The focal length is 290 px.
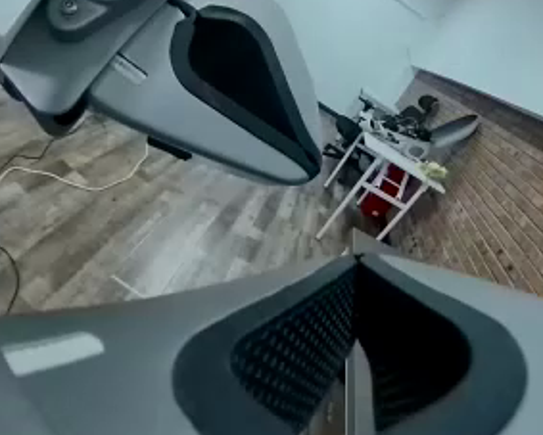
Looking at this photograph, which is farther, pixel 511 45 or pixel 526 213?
pixel 511 45

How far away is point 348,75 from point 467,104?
7.679 feet

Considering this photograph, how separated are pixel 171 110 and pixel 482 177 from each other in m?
1.832

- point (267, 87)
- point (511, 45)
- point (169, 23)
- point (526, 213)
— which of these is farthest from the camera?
point (511, 45)

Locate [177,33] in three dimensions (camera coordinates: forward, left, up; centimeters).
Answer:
(9.9, 4.0, 6.6)

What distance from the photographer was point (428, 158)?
1718 millimetres

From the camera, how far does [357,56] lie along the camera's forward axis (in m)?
3.647

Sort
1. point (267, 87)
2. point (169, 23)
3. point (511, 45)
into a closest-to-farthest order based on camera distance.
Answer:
1. point (169, 23)
2. point (267, 87)
3. point (511, 45)

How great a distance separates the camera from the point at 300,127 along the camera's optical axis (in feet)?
0.413

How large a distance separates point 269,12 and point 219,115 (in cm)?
5.8

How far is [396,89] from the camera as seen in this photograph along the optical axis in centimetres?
376.1

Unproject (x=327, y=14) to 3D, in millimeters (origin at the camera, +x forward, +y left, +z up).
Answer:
(3447, -660, 2859)

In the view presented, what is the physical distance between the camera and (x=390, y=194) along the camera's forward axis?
1822 mm

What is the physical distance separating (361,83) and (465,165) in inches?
108.66

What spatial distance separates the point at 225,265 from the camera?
5.078 ft

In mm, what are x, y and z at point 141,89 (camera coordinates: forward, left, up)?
(99, 49, 42)

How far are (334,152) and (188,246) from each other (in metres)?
1.955

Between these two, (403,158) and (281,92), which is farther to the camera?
(403,158)

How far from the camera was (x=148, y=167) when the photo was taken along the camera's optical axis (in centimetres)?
171.0

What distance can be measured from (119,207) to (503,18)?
2.987 meters

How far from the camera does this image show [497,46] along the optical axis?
1.453m

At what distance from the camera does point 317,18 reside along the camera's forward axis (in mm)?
3508
